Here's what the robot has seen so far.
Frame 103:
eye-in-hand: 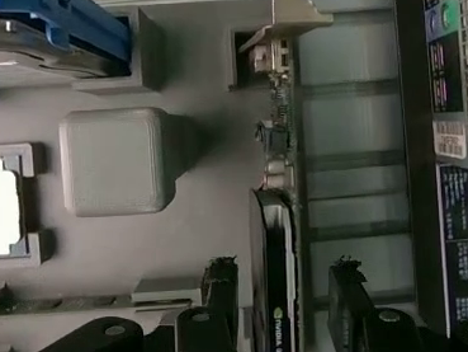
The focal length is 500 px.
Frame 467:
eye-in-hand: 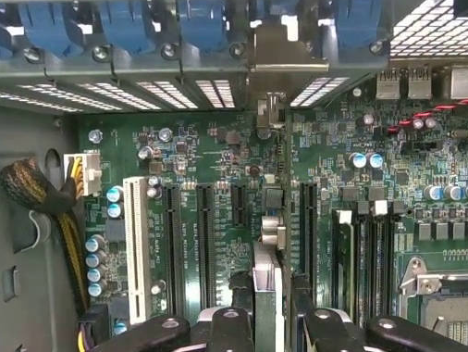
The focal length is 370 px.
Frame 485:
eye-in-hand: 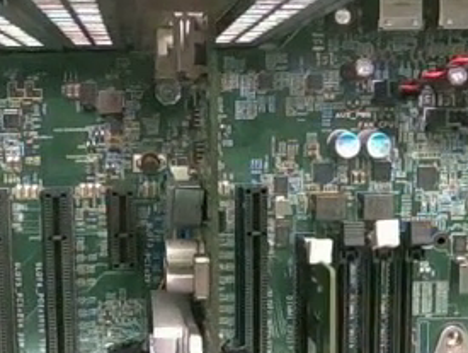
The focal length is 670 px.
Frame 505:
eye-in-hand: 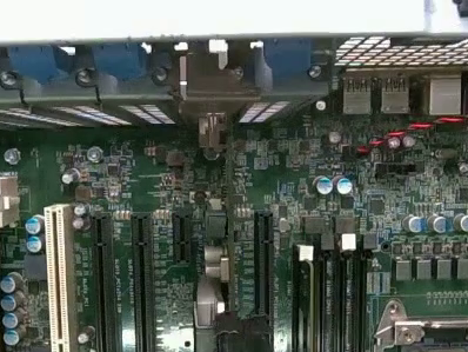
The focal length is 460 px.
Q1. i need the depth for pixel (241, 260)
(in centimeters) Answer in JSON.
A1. {"answer_cm": 23.4}

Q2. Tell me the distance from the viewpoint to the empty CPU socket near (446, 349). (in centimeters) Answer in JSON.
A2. {"answer_cm": 23.9}

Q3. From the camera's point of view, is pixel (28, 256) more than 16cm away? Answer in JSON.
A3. {"answer": true}

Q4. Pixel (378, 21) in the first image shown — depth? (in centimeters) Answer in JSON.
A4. {"answer_cm": 26.5}

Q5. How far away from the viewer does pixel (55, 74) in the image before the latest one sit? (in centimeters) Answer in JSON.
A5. {"answer_cm": 20.6}

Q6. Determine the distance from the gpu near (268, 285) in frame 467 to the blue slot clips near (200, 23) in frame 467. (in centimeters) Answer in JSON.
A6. {"answer_cm": 8.9}

